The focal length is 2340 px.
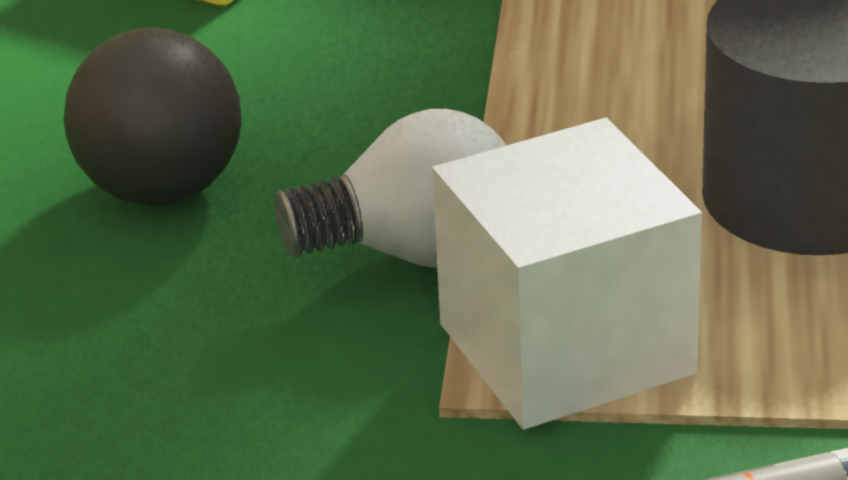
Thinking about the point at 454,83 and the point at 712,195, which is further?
the point at 454,83

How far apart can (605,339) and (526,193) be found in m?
0.037

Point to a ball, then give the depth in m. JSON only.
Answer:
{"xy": [152, 116], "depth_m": 0.575}

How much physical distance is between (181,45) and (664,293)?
14.6 cm

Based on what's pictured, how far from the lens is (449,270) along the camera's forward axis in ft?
1.759

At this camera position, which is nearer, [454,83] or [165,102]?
[165,102]

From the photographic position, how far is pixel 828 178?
21.89 inches

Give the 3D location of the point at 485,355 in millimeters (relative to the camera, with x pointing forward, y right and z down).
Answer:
(529, 14, 26)

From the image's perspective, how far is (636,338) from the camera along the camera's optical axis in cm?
51.9

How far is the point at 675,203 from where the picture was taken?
1.677ft

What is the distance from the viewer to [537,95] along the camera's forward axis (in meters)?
0.636

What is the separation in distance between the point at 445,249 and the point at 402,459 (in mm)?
51

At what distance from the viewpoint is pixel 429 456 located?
51.7 cm

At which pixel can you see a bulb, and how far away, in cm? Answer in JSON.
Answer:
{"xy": [384, 190], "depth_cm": 55.0}

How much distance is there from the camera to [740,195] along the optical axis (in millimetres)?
569

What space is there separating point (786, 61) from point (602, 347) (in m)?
0.086

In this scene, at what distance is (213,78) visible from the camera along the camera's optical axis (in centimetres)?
58.5

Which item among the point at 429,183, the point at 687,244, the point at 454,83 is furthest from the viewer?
the point at 454,83

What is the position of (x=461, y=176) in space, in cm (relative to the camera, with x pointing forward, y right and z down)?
(52.4, 0.8, -1.4)
